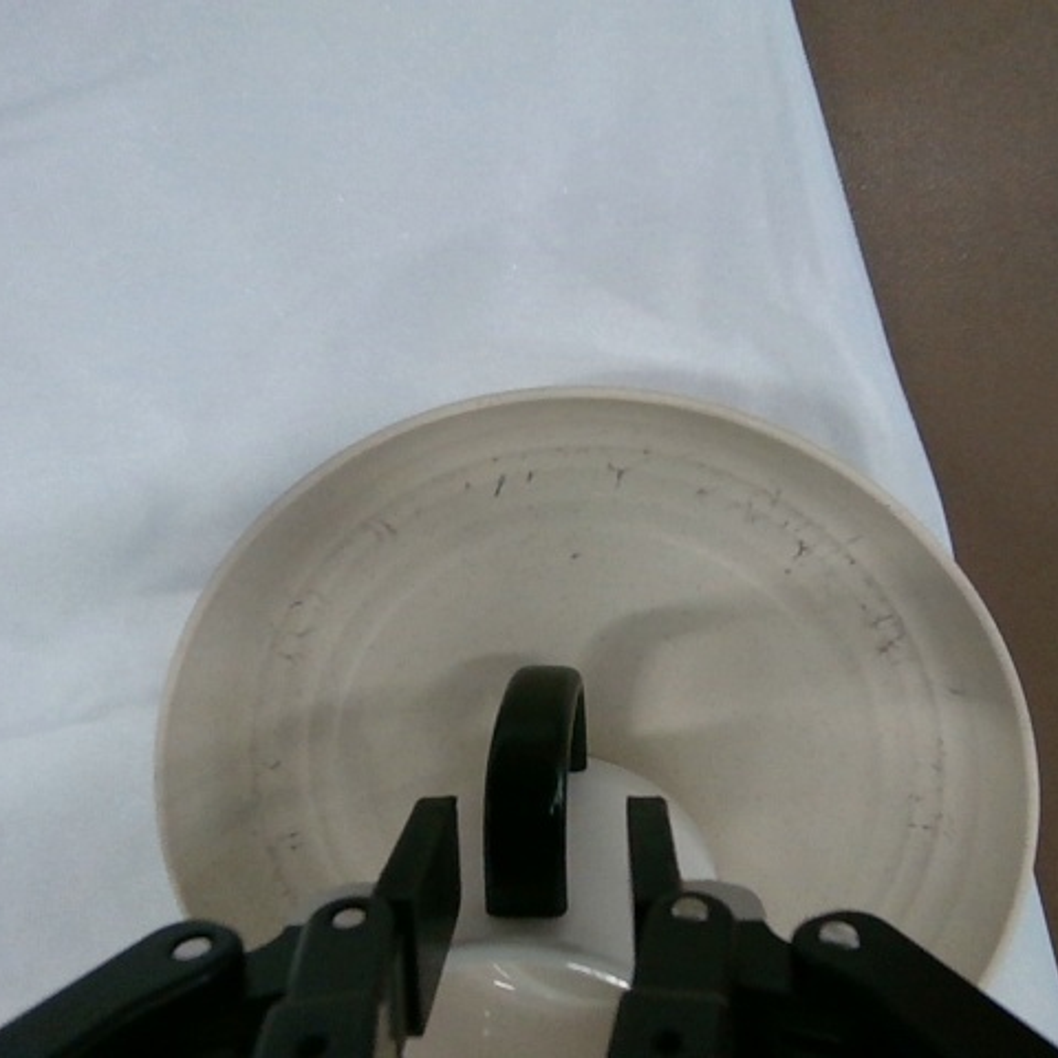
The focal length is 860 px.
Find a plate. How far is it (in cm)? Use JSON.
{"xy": [765, 598], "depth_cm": 22.8}
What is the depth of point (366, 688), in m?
0.239
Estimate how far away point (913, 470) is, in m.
0.225
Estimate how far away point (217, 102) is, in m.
0.214
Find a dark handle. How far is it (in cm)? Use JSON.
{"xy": [534, 783], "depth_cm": 16.9}
